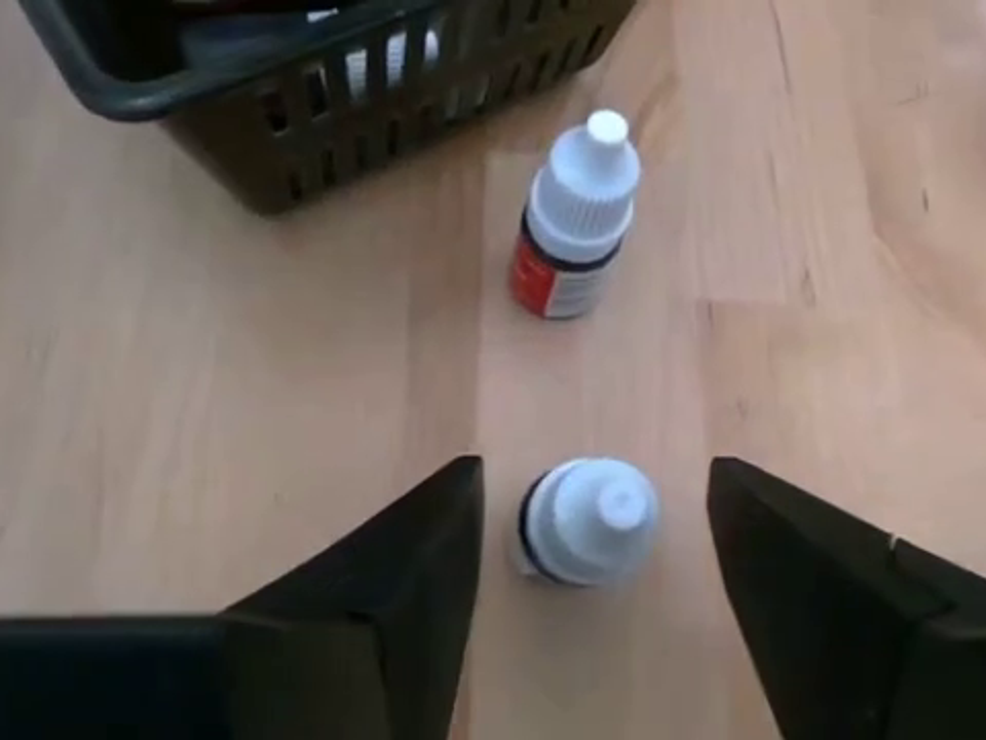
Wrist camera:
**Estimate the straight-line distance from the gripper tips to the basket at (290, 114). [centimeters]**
7.7cm

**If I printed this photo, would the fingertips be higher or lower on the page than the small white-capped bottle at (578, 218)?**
lower

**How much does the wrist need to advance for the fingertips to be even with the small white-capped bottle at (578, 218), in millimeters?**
9mm

